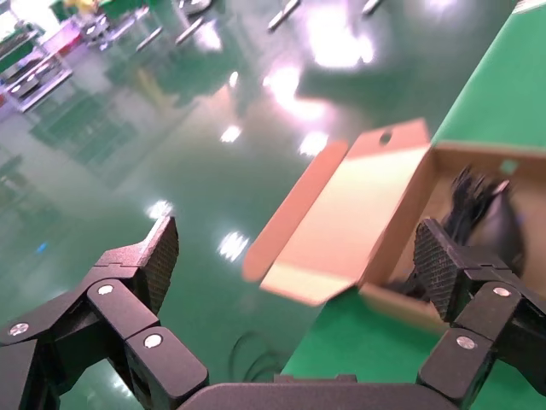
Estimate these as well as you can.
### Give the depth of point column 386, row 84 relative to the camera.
The estimated depth of point column 386, row 84 from the camera is 2030 millimetres.

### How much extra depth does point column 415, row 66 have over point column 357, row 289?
The range offset of point column 415, row 66 beyond point column 357, row 289 is 1551 millimetres.

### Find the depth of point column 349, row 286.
In this image, the depth of point column 349, row 286 is roughly 491 millimetres.

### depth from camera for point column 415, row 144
The distance from the camera to point column 415, row 144 is 605 millimetres.

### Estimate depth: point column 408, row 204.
Point column 408, row 204 appears at a camera distance of 500 millimetres.

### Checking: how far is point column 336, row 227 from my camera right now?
The picture puts point column 336, row 227 at a depth of 572 millimetres.

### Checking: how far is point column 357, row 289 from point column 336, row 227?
The segment joining point column 357, row 289 and point column 336, row 227 has a length of 117 millimetres.

